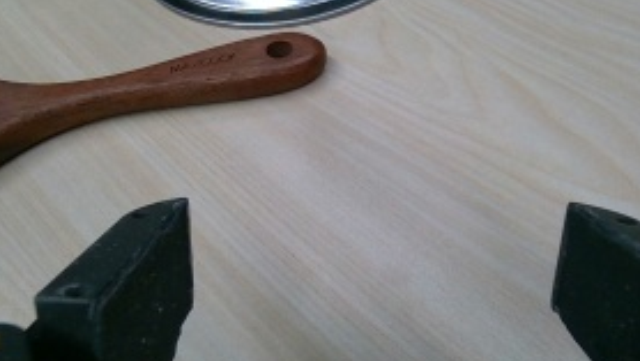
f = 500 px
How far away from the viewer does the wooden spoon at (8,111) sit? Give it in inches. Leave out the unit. 7.1
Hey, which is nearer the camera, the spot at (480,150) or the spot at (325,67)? spot at (480,150)
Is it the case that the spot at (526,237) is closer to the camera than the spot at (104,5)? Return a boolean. True
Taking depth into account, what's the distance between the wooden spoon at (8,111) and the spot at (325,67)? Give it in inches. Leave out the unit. 4.7
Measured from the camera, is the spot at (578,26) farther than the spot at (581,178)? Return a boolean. True
